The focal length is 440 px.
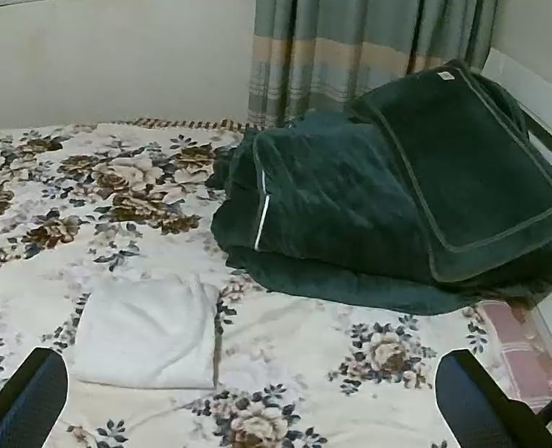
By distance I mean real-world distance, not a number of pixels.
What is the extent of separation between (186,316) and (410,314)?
0.487 m

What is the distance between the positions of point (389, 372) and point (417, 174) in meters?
0.457

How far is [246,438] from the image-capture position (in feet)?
2.251

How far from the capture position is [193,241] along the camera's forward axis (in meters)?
1.061

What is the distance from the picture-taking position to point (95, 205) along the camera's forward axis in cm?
113.5

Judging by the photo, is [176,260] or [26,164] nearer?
[176,260]

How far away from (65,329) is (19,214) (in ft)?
1.525

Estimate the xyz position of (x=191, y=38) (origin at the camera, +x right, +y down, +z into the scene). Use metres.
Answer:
(-0.321, -0.723, 1.595)

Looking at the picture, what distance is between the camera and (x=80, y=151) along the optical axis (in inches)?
53.52

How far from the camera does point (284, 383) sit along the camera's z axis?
778 mm

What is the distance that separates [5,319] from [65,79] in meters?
1.246

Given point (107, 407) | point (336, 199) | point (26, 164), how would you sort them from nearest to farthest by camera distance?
point (107, 407), point (336, 199), point (26, 164)

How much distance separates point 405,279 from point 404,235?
97 millimetres

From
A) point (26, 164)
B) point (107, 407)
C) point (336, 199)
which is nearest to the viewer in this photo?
point (107, 407)

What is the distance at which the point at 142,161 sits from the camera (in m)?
1.324

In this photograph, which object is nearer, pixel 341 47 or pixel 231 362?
pixel 231 362

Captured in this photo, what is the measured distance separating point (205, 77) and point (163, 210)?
2.527 ft

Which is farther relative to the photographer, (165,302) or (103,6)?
(103,6)

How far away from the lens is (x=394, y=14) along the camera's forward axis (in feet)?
4.736

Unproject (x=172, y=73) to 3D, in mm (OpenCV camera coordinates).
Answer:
(-408, -605, 1672)

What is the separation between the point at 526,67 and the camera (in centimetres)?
123.3

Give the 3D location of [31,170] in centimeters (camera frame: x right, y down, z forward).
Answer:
(-77.7, -17.3, 125.7)

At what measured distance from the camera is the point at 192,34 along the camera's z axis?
158.5 cm
